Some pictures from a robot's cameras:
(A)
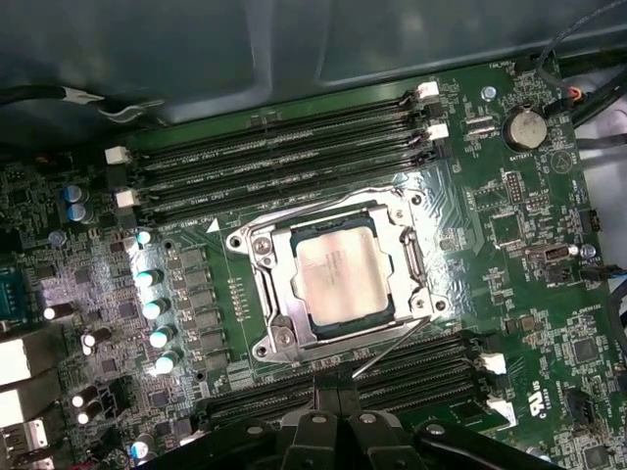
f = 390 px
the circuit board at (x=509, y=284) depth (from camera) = 20.5 cm
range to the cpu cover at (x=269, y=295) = 19.0 cm
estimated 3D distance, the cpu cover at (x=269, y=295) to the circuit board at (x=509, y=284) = 12.7 cm
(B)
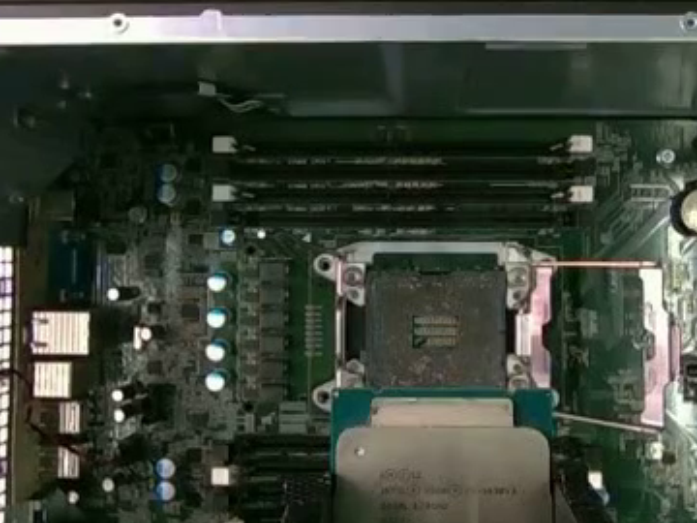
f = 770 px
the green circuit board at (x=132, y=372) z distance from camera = 33.9 cm
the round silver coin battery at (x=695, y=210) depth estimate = 31.3 cm
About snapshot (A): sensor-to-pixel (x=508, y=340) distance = 20.5 cm
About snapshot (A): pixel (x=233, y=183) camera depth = 18.9 cm
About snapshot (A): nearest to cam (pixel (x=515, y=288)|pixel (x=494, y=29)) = pixel (x=494, y=29)
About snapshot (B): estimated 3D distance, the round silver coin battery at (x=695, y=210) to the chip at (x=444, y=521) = 21.6 cm
